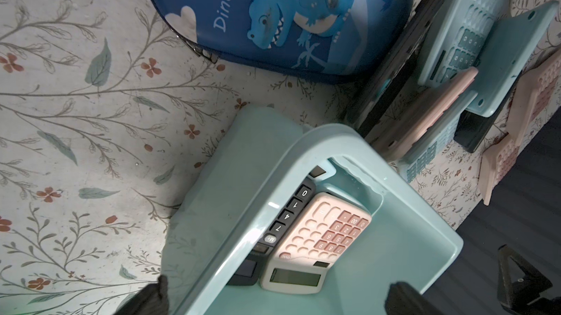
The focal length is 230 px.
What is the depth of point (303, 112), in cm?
27.5
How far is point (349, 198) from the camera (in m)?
0.305
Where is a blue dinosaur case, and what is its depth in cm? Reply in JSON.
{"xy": [303, 15], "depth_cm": 18.6}
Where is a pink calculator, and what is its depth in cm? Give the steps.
Position in the image: (331, 224)
Edge pixels: (280, 292), (346, 202)
Apparent span = sqrt((346 - 280)^2 + (292 - 202)^2) = 112 px
Physical span: about 14.7 cm
Depth = focal length * physical span / apparent span = 230 * 14.7 / 112 = 30.2 cm
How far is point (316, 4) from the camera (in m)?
0.184
